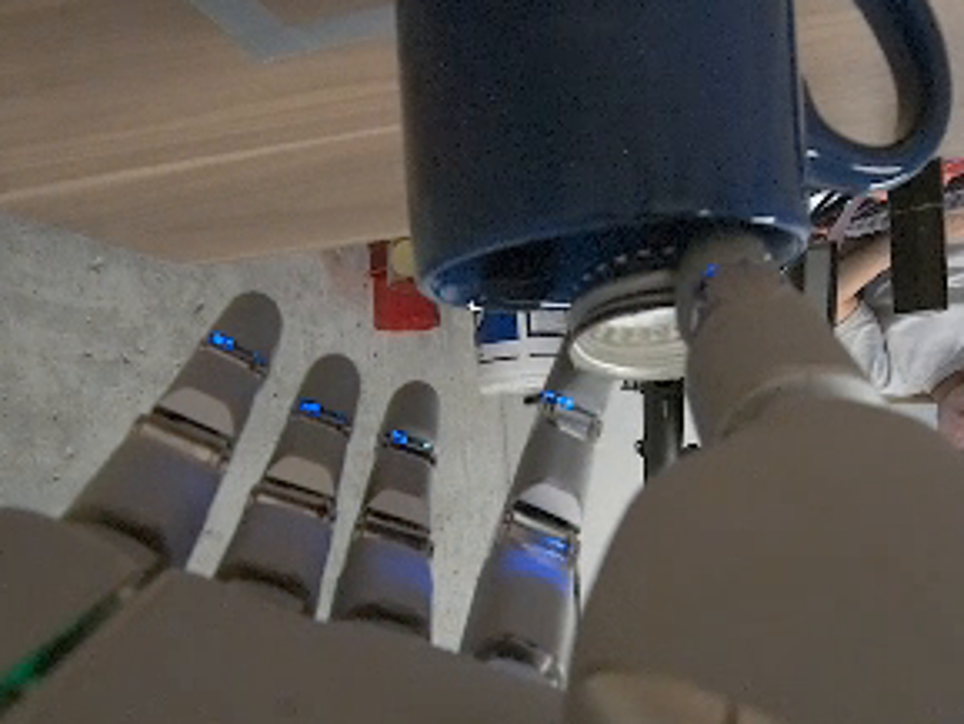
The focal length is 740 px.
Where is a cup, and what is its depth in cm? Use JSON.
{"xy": [592, 38], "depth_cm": 12.2}
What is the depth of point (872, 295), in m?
1.522
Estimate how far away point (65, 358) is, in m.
0.455
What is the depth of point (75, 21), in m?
0.239
